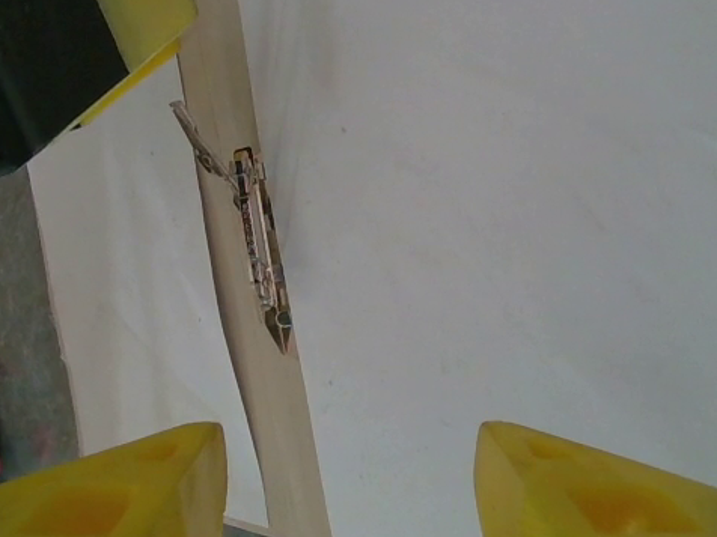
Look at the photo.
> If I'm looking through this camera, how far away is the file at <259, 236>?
288 millimeters
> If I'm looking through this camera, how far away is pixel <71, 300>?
439 millimeters
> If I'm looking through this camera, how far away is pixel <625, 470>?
75 millimeters
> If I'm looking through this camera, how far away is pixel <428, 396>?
246 millimeters
